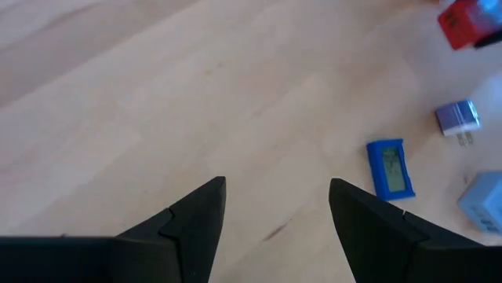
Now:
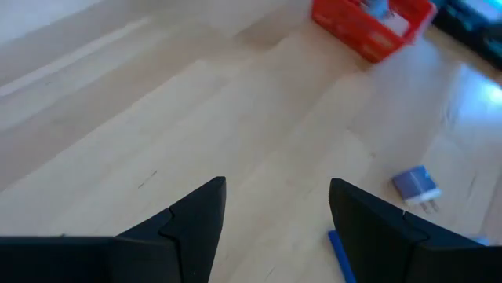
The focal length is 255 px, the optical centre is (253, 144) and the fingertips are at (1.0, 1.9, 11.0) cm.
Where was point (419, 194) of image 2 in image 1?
[457, 126]
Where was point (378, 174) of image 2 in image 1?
[421, 105]
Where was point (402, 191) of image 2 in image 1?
[442, 123]
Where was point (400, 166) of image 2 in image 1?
[444, 101]
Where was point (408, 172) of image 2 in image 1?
[450, 105]
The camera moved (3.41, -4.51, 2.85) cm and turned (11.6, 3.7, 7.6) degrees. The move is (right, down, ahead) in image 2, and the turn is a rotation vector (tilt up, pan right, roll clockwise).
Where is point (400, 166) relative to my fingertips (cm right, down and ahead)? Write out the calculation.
Same point in image 1: (444, 101)
Lens distortion: small
Corrected for the turn = (444, 101) rotated by (-11.6, -3.7, -7.6) degrees = (412, 131)
Disparity in y = 131 − 166 = -35 px
Pixels from centre = 131 − 144 = -13 px
Depth = (focal length × move down − pixels from centre × move ahead) ÷ disparity = (255 × (-4.51) − (-13) × 2.85) ÷ (-35) = (-1150.05 − (-37.05)) ÷ (-35) = -1113 ÷ (-35) = 31.8 cm
Right of the camera ≈ 18.6 cm
Down from the camera ≈ 2.8 cm
Offset = (right, down, depth) − fingertips = (18.6, 2.8, 31.8) − (1.0, 1.9, 11.0) = (17.6, 0.9, 20.8) cm
Would the fingertips close on that exact spot? no
